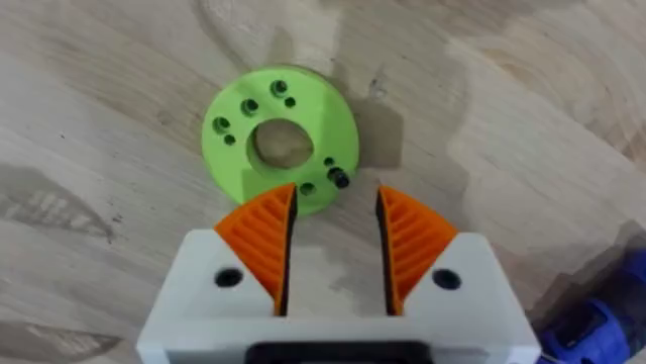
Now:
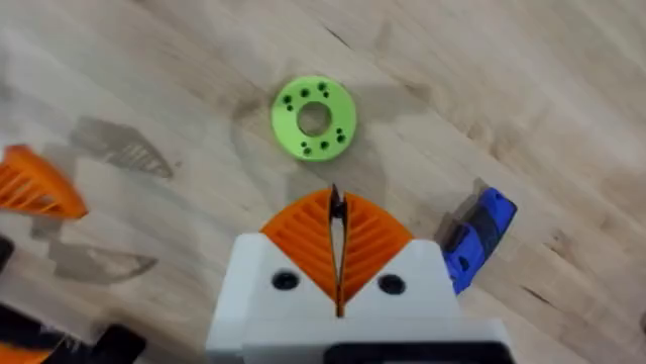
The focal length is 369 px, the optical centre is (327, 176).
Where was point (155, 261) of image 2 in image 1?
[119, 339]
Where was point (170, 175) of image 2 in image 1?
[109, 234]
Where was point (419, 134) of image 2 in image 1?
[525, 153]
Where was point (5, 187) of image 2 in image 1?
out of view
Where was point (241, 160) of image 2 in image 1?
[214, 209]
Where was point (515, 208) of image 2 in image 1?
out of view
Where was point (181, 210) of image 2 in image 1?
[137, 280]
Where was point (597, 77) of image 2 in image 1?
out of view
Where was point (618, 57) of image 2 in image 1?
out of view
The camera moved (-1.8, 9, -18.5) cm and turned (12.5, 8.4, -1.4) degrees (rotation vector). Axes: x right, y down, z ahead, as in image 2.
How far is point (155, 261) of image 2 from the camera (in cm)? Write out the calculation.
Same point in image 1: (119, 339)
Lens distortion: small
Corrected for the turn = (119, 339) rotated by (-12.5, -8.4, 1.4) degrees = (-4, 467)
Shift in y = 467 − 261 = 206 px
Pixels from centre = 467 − 176 = 291 px
Depth = (focal length × move down − pixels from centre × move ahead) ÷ shift = (369 × 9 − 291 × (-18.5)) ÷ 206 = (3321 − (-5383.5)) ÷ 206 = 8704.5 ÷ 206 = 42.3 cm
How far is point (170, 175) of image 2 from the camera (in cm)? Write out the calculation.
Same point in image 1: (109, 234)
Lens distortion: small
Corrected for the turn = (109, 234) rotated by (-12.5, -8.4, 1.4) degrees = (8, 326)
Shift in x = 8 − 170 = -162 px
Pixels from centre = 8 − 327 = -319 px
Depth = (focal length × move right − pixels from centre × move ahead) ÷ shift = (369 × (-1.8) − (-319) × (-18.5)) ÷ (-162) = (-664.2 − 5901.5) ÷ (-162) = -6565.7 ÷ (-162) = 40.5 cm
